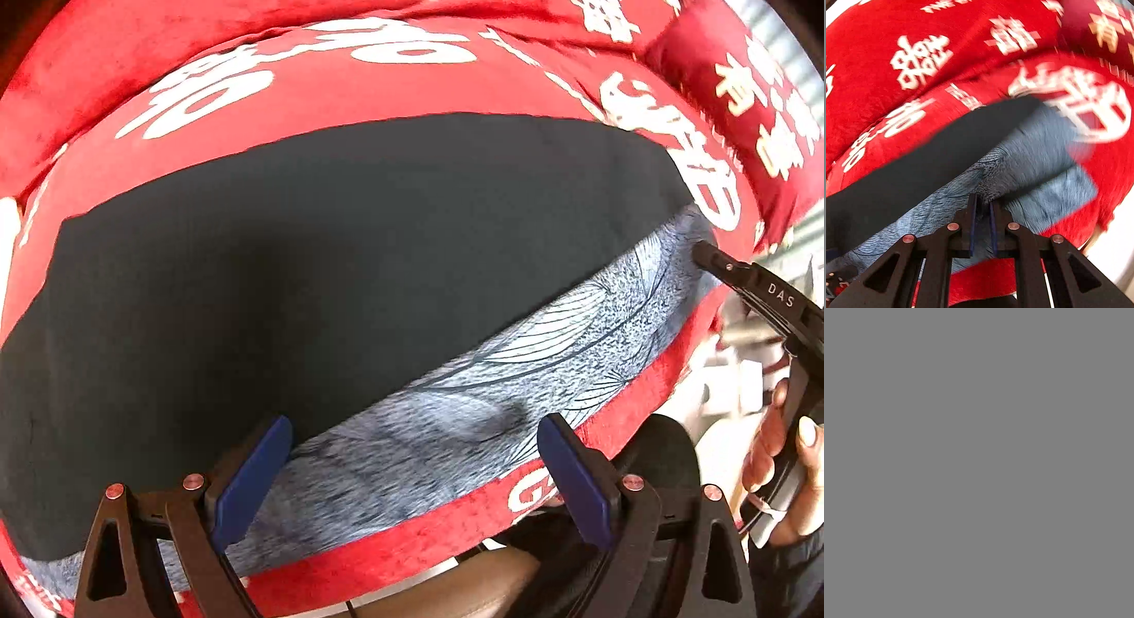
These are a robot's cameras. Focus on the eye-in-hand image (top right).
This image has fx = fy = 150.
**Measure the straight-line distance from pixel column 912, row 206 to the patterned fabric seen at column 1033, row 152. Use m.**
0.143 m

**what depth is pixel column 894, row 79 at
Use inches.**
13.4 in

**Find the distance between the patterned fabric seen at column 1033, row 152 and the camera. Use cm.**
14.8 cm

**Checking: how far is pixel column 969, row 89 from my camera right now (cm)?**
36.2 cm

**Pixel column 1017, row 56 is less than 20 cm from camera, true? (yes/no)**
no

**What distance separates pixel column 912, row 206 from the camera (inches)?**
5.4 in

